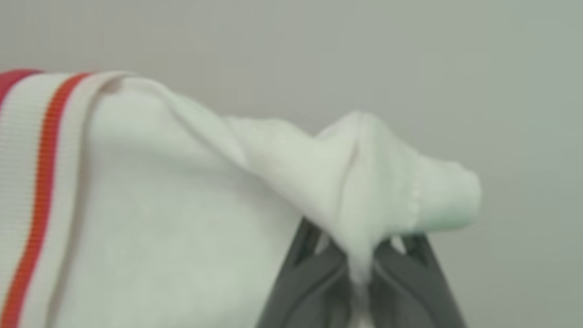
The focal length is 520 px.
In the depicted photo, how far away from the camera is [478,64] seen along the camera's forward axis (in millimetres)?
301

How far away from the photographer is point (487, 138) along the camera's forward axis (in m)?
0.315

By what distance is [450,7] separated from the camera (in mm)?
292

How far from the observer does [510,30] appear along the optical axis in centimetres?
29.1

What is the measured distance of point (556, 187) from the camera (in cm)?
31.9

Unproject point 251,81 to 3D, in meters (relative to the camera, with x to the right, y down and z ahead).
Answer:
(-0.024, -0.052, 0.324)

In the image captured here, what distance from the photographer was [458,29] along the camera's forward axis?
0.296 meters

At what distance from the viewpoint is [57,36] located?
13.09 inches

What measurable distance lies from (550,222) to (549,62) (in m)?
0.108

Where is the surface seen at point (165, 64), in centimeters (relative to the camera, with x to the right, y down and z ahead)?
(-7.7, -6.2, 32.8)

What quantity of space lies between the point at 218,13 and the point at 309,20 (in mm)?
55

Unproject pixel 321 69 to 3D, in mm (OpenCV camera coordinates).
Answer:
(19, -58, 315)

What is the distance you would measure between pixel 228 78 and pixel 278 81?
0.031 m

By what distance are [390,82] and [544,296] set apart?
7.46 inches

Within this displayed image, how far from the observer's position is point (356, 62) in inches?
12.23

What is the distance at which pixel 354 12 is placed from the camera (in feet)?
0.988
